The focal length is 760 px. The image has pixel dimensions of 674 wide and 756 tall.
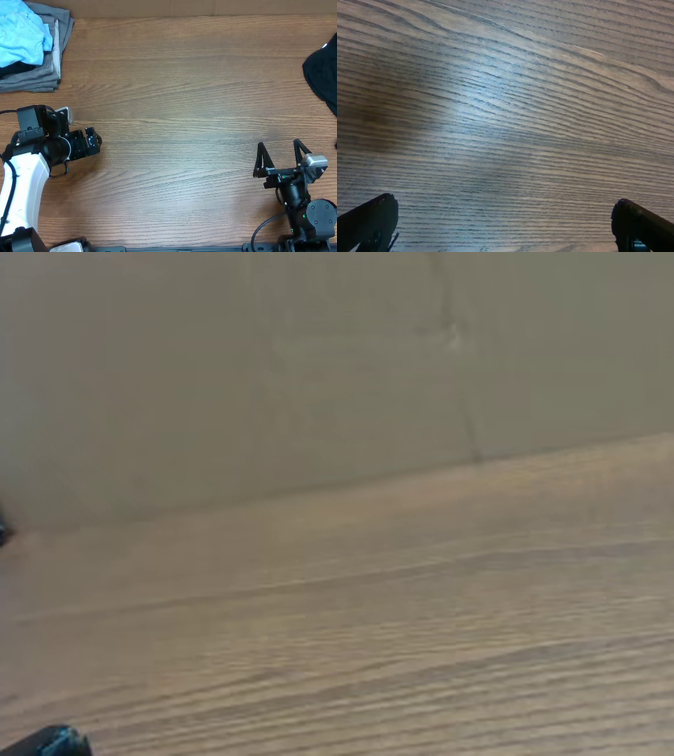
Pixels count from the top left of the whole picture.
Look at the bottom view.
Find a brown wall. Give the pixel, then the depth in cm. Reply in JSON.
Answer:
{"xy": [407, 262], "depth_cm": 56.9}

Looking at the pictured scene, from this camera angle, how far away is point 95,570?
67.6 cm

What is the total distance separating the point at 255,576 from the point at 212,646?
3.27 inches

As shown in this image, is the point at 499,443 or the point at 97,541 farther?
the point at 97,541

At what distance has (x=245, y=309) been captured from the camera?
2.038 ft

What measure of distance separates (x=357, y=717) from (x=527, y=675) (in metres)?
0.090

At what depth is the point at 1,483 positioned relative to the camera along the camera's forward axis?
0.776 metres

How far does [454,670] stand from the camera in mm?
404

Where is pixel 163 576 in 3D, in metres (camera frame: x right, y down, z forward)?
(-0.133, 0.057, 0.624)

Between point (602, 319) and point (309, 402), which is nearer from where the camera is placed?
point (602, 319)

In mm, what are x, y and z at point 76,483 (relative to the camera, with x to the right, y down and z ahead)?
(-239, -20, 753)

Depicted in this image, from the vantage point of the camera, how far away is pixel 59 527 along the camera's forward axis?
785mm

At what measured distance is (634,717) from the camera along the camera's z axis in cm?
33.3

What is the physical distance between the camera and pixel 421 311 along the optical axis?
583mm

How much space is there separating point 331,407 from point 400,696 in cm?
30.5

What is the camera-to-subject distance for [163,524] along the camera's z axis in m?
0.725

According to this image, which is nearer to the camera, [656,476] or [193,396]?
[656,476]

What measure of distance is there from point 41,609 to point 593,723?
0.455 m
